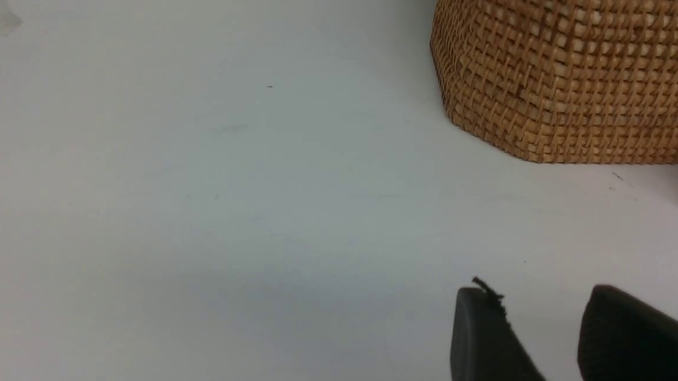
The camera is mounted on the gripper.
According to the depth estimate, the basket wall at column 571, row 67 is 27.6 cm from the camera.
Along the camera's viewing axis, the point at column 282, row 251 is 26.0 cm out.
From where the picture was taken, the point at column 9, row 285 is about 23.6 cm away.
